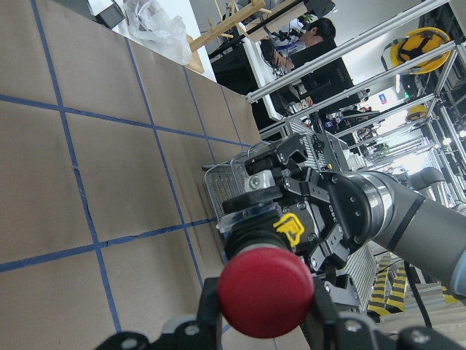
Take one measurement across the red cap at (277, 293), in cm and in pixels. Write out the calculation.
Actual span ≈ 3.6 cm
Edge pixels: (218, 293), (313, 293)
Apparent span = 313 - 218 = 95 px
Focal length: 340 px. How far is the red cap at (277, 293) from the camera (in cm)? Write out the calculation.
Distance = focal length · actual span / apparent span = 340 · 3.6 / 95 = 12.9 cm
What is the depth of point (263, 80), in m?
2.067
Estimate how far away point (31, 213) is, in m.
0.459
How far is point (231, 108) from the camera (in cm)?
125.1
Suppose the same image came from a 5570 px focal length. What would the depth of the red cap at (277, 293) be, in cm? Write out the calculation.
Distance = focal length · actual span / apparent span = 5570 · 3.6 / 95 = 211.1 cm
